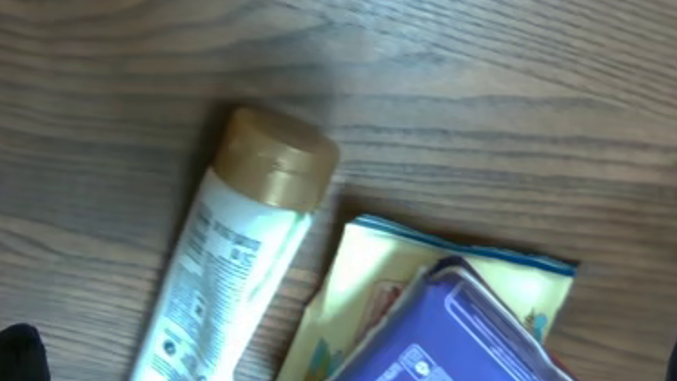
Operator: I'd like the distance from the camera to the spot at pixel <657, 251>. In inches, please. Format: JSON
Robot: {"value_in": 12.4}
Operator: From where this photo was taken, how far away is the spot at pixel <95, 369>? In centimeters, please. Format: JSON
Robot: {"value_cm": 29.7}
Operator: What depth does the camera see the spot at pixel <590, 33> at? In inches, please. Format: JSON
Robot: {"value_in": 10.7}
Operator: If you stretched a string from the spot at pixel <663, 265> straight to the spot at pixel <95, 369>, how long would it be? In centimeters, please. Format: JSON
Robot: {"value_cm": 30.1}
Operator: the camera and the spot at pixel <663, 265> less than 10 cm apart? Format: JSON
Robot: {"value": false}
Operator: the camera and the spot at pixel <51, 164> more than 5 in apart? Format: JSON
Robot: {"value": true}
